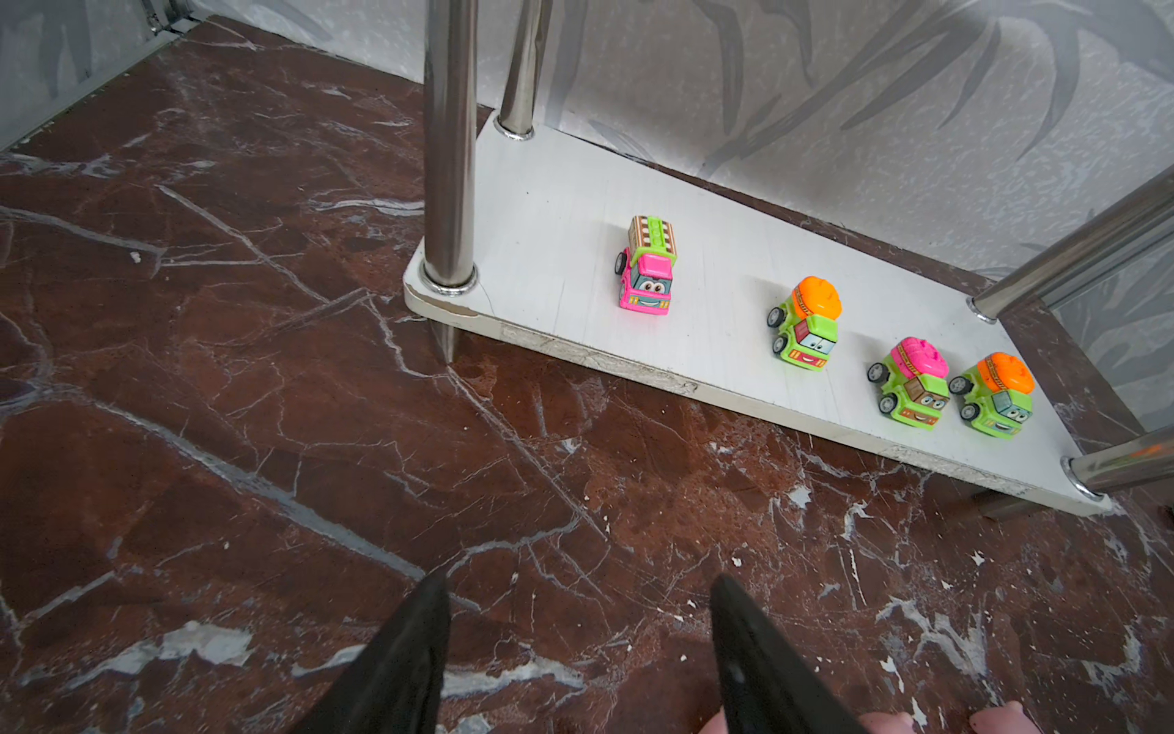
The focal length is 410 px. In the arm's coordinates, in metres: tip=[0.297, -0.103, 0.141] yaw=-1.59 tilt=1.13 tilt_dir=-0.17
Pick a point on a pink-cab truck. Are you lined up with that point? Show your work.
Pink-cab truck: at (646, 261)
Where the gripper would land if it went straight down: (495, 653)
Error right in the picture ≈ 0.050 m
Error up in the picture ≈ 0.168 m
Picture right, in the arm's axes = (cos(yaw), sin(yaw)) = (cos(-1.59), sin(-1.59)) = (-0.019, -1.000)
Picture up, in the arm's axes = (-sin(yaw), cos(yaw)) = (1.000, -0.019)
Move = error right × picture right + error up × picture up = 0.050 × (-0.019, -1.000) + 0.168 × (1.000, -0.019) = (0.167, -0.053) m
Goal = tip + move = (0.297, -0.103) + (0.167, -0.053) = (0.464, -0.156) m
Distance to move = √(0.167² + (-0.053)²) = 0.175 m
Lined up (within 0.02 m)? 0.175 ≥ 0.02, so no
